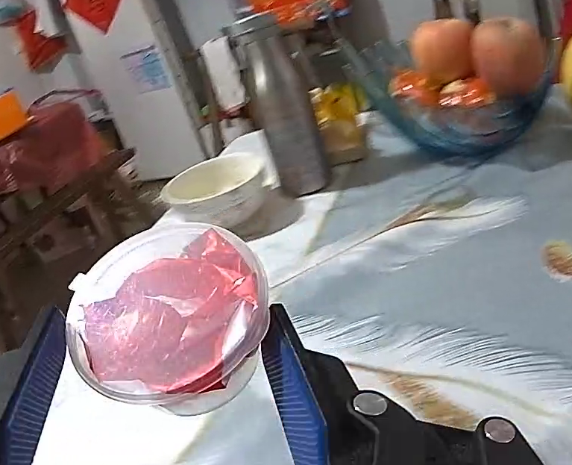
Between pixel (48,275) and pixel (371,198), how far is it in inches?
It comes to 78.8 inches.
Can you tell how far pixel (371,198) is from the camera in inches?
Somewhere near 19.2 inches.
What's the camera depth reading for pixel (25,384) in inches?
Close to 3.1 inches.
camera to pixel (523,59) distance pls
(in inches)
Maybe 14.9 inches.
